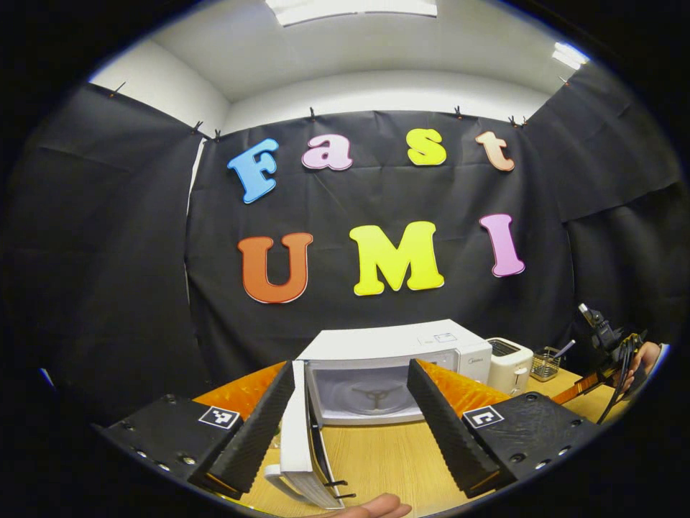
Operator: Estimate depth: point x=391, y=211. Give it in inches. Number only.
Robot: 34.9
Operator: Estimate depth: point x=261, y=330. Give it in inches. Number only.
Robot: 31.9
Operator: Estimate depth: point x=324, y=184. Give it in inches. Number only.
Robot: 36.4
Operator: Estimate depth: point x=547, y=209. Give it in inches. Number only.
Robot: 30.6
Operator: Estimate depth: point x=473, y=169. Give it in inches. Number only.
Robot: 34.3
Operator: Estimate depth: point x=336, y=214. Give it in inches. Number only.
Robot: 35.5
